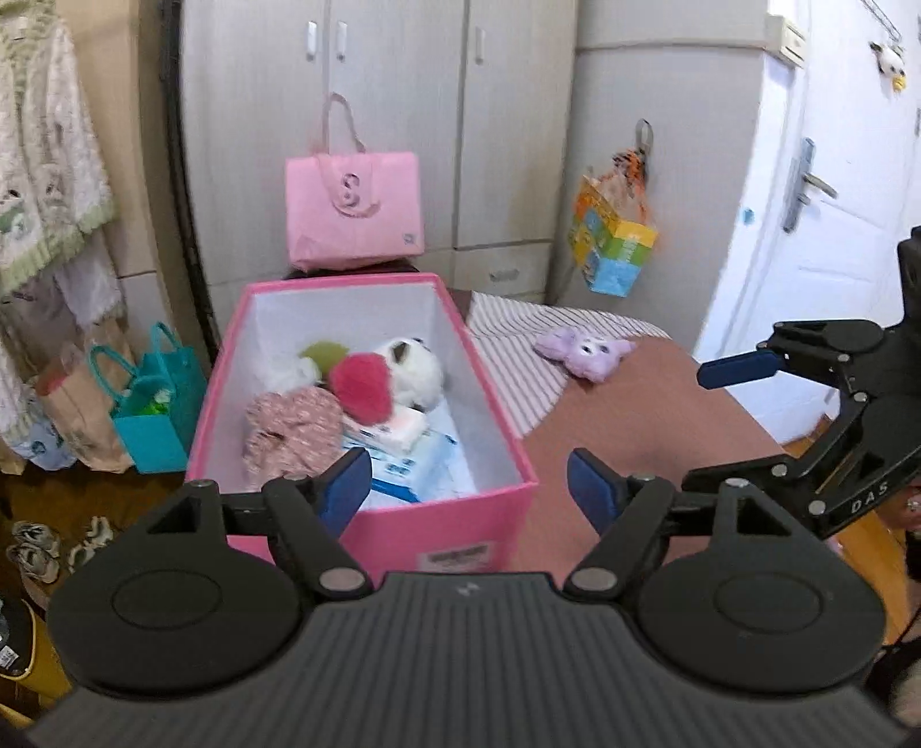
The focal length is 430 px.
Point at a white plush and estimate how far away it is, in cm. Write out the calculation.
Position in the image: (412, 369)
Edge pixels: (400, 337), (428, 412)
Apparent size = sqrt((428 - 400)^2 + (412 - 337)^2) = 80 px
Actual size ≈ 7.9 cm
Depth = focal length * actual size / apparent size = 430 * 7.9 / 80 = 42.5 cm
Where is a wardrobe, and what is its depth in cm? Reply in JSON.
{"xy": [403, 115], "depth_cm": 95.4}
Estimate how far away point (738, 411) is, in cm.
47.6
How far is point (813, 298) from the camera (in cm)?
86.5
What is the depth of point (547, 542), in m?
0.319
